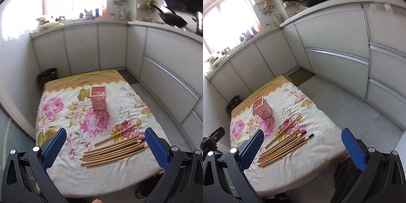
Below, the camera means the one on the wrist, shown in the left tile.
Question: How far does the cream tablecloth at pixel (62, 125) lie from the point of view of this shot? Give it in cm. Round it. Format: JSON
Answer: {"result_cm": 44}

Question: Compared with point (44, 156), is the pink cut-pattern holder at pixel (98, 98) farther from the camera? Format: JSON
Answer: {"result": true}

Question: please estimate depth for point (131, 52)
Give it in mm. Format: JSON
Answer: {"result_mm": 1107}

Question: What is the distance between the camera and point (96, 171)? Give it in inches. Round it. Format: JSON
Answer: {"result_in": 11}

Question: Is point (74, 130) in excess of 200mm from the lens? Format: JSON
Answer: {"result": true}

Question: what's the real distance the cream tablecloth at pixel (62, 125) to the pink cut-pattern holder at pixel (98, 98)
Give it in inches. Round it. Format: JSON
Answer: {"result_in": 9}

